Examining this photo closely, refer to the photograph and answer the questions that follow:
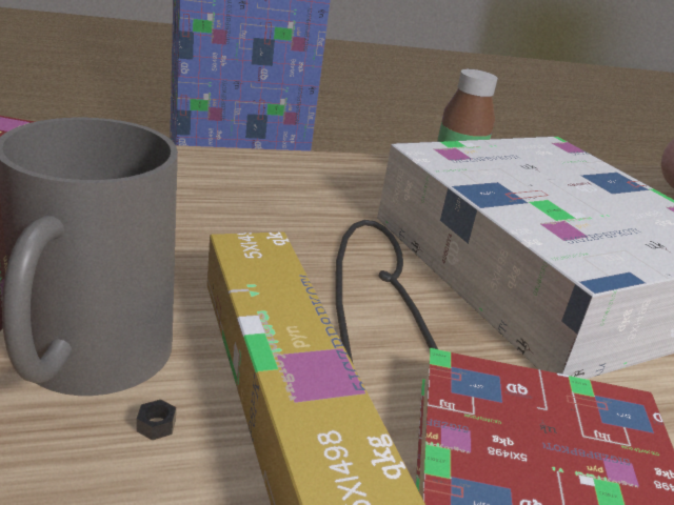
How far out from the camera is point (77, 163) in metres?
0.345

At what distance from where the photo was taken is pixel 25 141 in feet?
1.049

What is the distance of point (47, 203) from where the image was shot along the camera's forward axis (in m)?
0.281

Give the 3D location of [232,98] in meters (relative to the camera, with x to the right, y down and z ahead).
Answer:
(-0.293, -0.433, 1.929)

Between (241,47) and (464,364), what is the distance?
5.447 feet

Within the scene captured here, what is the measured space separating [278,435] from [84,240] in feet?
0.376

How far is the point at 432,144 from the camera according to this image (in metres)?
0.522

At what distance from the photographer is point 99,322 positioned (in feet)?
1.025

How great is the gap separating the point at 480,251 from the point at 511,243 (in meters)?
0.030

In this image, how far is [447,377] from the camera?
0.345 meters

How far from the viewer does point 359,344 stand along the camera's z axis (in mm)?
396

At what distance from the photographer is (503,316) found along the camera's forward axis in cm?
41.9

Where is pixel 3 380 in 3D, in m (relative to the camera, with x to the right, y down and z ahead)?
(-0.159, 0.061, 0.334)

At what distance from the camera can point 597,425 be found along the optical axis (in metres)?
0.328

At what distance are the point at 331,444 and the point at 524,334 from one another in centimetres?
17.6

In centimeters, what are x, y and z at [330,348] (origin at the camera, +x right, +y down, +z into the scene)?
(-0.3, 4.6, 32.7)

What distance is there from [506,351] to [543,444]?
0.102 m
